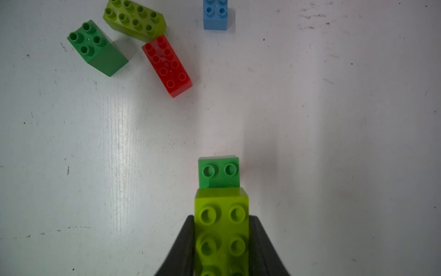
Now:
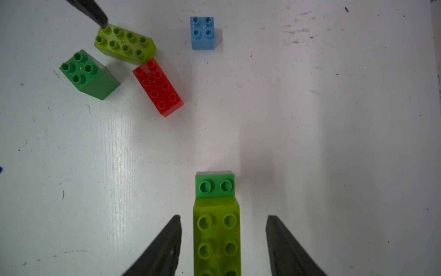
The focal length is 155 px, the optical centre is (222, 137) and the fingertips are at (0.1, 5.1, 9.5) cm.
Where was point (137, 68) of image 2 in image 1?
[147, 44]
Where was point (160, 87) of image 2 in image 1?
[169, 66]
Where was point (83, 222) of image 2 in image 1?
[87, 199]
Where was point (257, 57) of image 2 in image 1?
[270, 41]
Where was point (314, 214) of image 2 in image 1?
[319, 205]
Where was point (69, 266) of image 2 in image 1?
[72, 241]
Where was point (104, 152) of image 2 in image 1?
[110, 130]
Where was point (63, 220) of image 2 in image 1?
[67, 195]
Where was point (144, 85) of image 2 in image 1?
[153, 62]
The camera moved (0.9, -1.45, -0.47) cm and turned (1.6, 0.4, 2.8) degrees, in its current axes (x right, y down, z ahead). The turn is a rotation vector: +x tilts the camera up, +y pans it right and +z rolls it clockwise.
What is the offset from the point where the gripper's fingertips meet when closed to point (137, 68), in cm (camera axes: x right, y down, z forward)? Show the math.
In image 1: (147, 44)
Lens distortion: small, but non-square pixels can throw off triangulation
Estimated depth ≈ 19.3 cm
Right of the camera ≈ -10.6 cm
Down from the camera ≈ -7.9 cm
Offset = (right, down, depth) - fingertips = (-10.6, -7.9, 19.3) - (0.1, 5.1, 9.5) = (-10.7, -13.0, 9.8) cm
If I closed now, would that point be between the fingertips? no
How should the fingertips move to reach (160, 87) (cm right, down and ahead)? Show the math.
In image 1: (169, 66)
Lens distortion: small
Corrected for the turn = (169, 66) rotated by (-1.6, -0.4, -2.8) degrees = (165, 74)
Shift in y = 74 - 87 = -13 px
Pixels from centre = 74 - 137 = -63 px
Depth = (focal length × move down - pixels from centre × move ahead) / shift = (155 × (-1.45) - (-63) × (-0.47)) / (-13) = (-224.75 - 29.61) / (-13) = -254.36 / (-13) = 19.6 cm
Right of the camera ≈ -7.9 cm
Down from the camera ≈ -5.8 cm
Offset = (right, down, depth) - fingertips = (-7.9, -5.8, 19.6) - (0.1, 5.1, 9.5) = (-8.0, -10.9, 10.1) cm
If I closed now, would that point be between the fingertips? no
